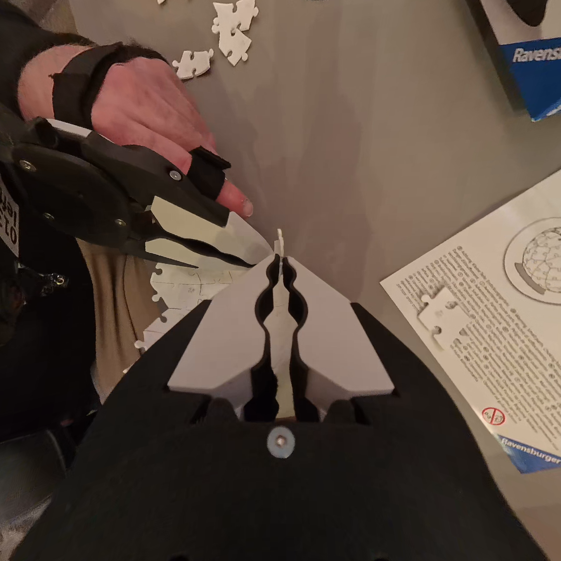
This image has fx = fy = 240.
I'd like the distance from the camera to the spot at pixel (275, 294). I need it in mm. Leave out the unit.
206
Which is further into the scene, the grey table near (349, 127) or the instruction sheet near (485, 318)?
grey table
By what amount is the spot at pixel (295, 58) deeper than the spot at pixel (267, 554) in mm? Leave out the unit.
153
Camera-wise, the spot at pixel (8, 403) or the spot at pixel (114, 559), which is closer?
spot at pixel (114, 559)
